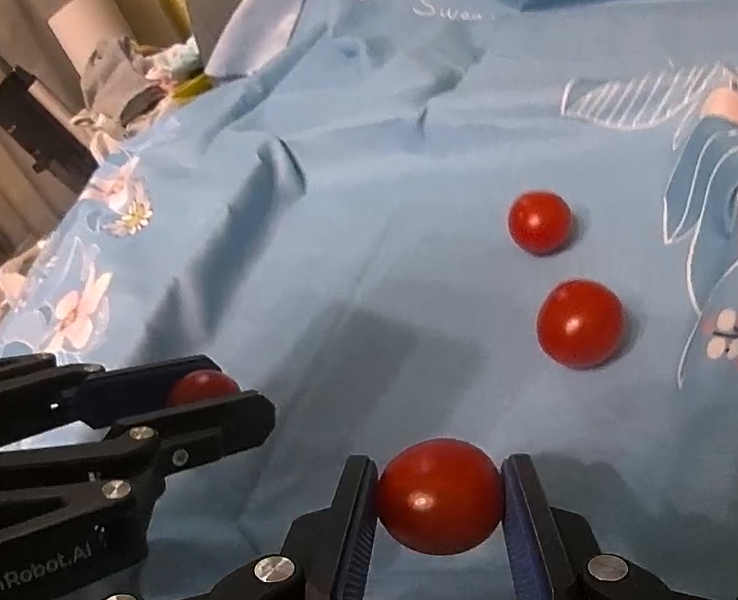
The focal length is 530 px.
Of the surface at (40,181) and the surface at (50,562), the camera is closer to the surface at (50,562).
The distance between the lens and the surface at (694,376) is 0.144 m.
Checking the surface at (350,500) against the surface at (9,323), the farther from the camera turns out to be the surface at (9,323).
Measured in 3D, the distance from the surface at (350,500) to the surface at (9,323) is 0.467 m.
